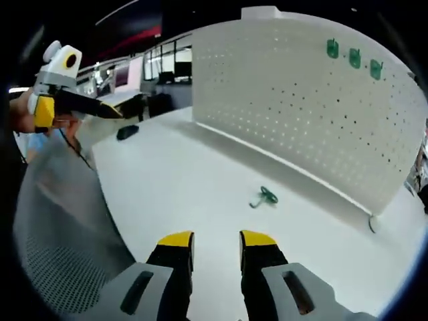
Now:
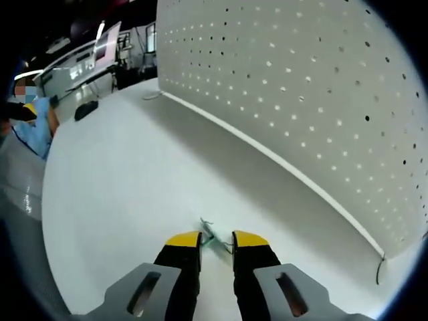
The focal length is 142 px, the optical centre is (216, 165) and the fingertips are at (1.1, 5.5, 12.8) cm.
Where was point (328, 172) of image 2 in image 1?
[323, 168]
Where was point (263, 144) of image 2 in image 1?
[276, 155]
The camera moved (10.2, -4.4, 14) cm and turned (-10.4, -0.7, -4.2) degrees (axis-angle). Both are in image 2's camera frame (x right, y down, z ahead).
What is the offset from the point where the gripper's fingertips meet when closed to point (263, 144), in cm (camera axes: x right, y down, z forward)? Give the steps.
Match in image 1: (276, 155)
Lens distortion: too large to triangulate
Estimated depth ≈ 20.4 cm
Right of the camera ≈ 7.0 cm
Down from the camera ≈ -3.2 cm
Offset = (right, down, depth) − fingertips = (7.0, -3.2, 20.4) − (1.1, 5.5, 12.8) = (5.9, -8.7, 7.6) cm
Between the fingers? no
